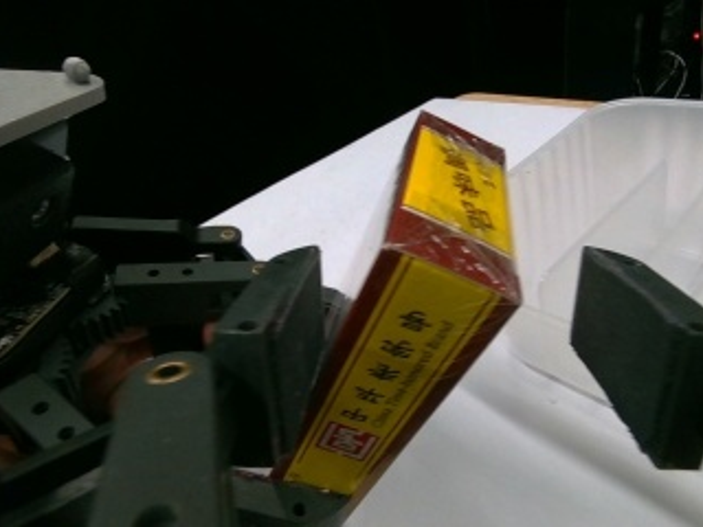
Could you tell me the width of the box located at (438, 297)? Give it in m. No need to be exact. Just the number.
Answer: 0.02
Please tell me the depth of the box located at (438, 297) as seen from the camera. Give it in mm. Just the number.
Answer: 74
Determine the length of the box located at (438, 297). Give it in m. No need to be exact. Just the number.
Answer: 0.09
